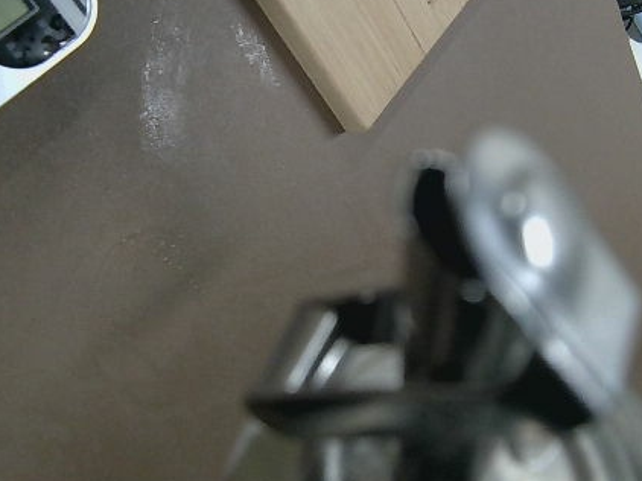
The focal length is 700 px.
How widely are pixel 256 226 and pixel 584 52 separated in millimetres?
329

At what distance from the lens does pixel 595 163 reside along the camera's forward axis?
1.848ft

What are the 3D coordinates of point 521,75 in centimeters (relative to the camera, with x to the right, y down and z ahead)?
(14.0, -11.6, 48.4)

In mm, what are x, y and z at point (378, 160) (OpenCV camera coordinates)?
(33, -46, 402)

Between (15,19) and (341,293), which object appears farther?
(341,293)

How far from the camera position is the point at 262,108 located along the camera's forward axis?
1.140ft

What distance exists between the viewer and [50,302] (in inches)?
11.45

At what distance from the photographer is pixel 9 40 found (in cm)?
25.1

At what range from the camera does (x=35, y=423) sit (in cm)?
29.2

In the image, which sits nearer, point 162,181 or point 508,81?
point 162,181

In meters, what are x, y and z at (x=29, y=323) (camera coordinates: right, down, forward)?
(-0.115, 0.033, 0.286)

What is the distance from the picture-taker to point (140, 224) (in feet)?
1.02

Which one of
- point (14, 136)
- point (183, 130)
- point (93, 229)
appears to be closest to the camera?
point (14, 136)

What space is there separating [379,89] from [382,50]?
2.0 centimetres

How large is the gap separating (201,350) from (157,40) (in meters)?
0.14

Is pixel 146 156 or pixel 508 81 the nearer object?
pixel 146 156

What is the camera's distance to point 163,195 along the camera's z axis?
1.045ft

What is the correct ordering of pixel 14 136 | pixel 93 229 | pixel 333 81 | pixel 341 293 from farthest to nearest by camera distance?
pixel 341 293, pixel 333 81, pixel 93 229, pixel 14 136

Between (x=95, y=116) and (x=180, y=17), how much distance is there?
0.06 metres

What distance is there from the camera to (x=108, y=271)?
1.001ft

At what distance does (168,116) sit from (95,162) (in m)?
0.04

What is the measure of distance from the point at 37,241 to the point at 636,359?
1.807 ft

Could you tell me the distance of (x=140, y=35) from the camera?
0.30 metres
